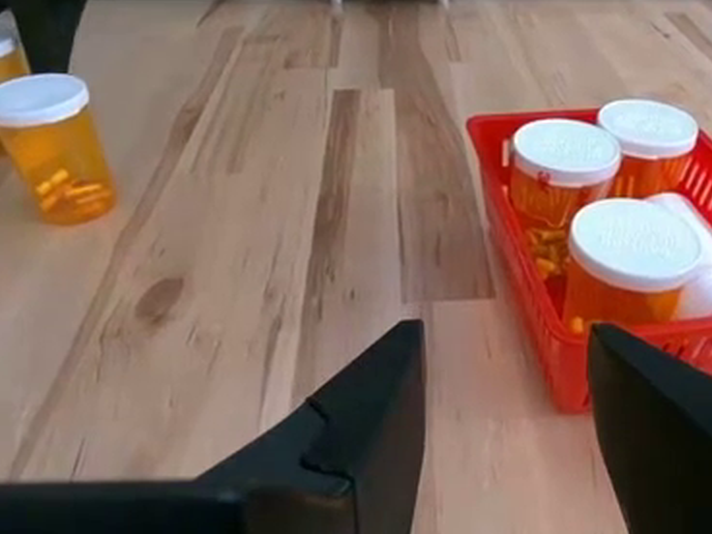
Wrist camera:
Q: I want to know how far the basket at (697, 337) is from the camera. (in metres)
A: 0.193 metres.
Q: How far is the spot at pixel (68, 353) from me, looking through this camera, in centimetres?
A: 28.2 centimetres.
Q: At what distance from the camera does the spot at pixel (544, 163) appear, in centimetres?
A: 24.5 centimetres.
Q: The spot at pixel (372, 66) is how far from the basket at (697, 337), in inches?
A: 14.5 inches.
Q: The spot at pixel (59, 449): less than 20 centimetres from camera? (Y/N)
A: N.
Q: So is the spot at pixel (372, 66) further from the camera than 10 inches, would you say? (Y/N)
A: Y.
